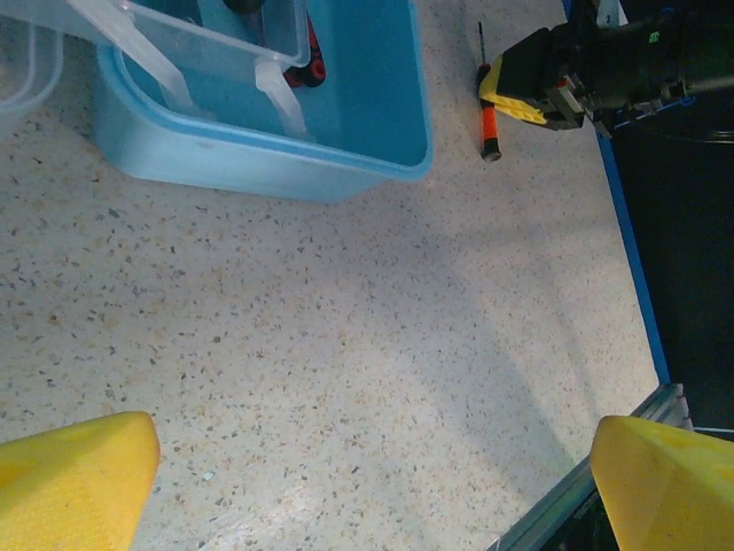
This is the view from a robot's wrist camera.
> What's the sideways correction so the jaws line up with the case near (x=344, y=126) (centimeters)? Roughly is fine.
Left by 2 cm
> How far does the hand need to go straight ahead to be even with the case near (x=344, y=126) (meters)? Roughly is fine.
Around 0.23 m
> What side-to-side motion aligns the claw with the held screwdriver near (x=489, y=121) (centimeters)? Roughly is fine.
Right by 10 cm
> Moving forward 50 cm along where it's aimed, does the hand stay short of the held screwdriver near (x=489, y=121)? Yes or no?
No
